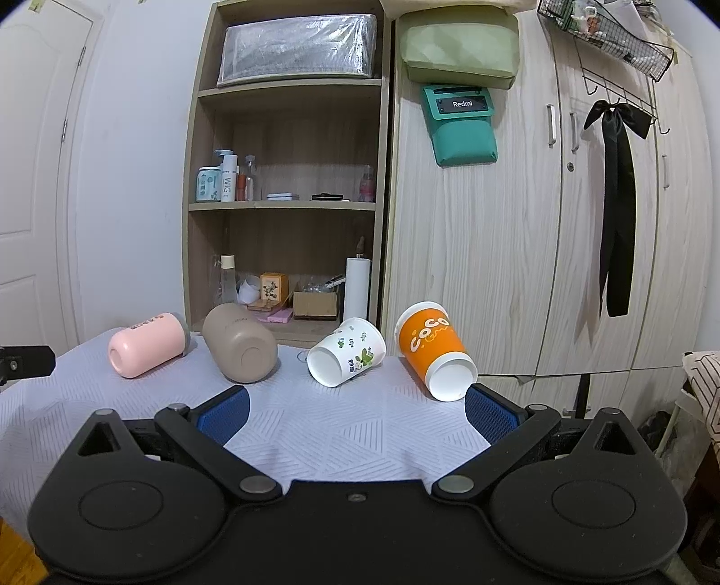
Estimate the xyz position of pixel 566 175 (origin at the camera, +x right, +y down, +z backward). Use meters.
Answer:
(0.466, -0.304, -0.595)

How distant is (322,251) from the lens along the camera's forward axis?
1.003m

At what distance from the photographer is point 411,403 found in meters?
0.356

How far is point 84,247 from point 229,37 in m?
1.087

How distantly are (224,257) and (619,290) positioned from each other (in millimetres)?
992

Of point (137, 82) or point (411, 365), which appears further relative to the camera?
point (137, 82)

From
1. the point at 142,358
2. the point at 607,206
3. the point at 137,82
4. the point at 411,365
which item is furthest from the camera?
the point at 137,82

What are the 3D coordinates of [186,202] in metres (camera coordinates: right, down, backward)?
(-0.419, -0.267, -0.712)

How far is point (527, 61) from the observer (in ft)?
1.730

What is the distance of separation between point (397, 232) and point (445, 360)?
1.224ft

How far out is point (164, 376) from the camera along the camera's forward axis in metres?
0.361

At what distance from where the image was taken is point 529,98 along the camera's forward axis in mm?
554

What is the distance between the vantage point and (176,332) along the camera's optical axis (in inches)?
15.57

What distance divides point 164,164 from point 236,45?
60.5 centimetres

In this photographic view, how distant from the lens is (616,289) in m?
0.547

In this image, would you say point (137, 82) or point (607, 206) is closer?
point (607, 206)

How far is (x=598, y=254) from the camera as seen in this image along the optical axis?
25.13 inches

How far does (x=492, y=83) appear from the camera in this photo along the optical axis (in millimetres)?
497

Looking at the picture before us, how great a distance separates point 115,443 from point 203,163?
2.861ft

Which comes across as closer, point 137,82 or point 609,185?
point 609,185

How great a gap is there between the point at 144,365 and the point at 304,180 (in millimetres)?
766

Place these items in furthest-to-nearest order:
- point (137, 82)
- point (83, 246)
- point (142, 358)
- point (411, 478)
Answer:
point (83, 246), point (137, 82), point (142, 358), point (411, 478)

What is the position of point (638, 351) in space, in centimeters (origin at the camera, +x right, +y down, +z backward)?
(81.7, 11.7, -71.2)
